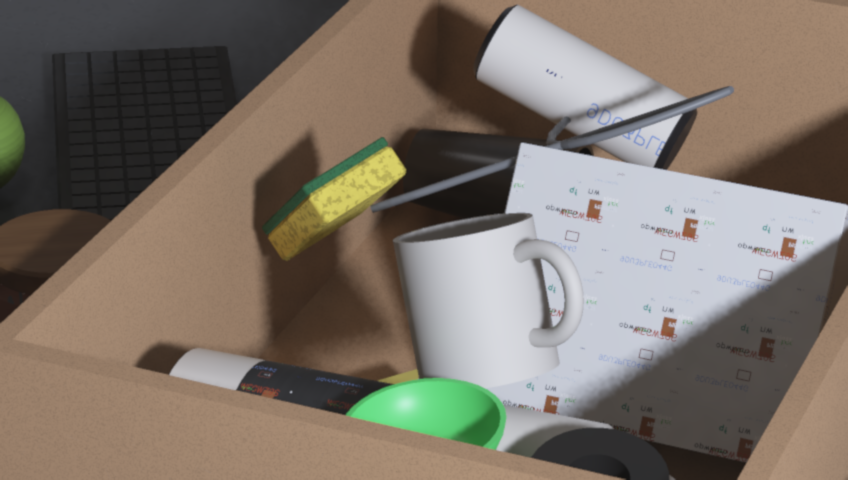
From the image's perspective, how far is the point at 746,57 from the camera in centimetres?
184.6

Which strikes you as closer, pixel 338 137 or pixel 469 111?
pixel 338 137

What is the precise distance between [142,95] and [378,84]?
255 millimetres

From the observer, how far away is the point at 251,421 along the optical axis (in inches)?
54.10

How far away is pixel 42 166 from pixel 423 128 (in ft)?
0.911

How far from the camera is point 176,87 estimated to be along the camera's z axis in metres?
2.042

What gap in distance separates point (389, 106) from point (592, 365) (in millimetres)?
323

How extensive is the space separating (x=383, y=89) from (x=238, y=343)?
234 millimetres

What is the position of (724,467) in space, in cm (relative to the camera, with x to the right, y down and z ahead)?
(17.4, 13.1, 163.6)

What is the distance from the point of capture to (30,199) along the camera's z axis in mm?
1924

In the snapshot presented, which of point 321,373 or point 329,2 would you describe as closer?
point 321,373

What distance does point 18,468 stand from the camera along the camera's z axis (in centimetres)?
144.7

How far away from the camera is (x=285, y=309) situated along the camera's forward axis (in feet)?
5.790

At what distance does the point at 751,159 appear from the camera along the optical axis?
6.162 ft

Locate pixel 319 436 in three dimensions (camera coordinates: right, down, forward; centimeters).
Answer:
(-5.0, 9.4, 136.2)

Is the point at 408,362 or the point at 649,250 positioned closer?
the point at 649,250

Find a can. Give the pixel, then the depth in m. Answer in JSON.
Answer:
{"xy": [579, 86], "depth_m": 1.726}

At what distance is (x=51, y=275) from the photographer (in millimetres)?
1553

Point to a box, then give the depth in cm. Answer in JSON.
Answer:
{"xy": [678, 297], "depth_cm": 160.2}
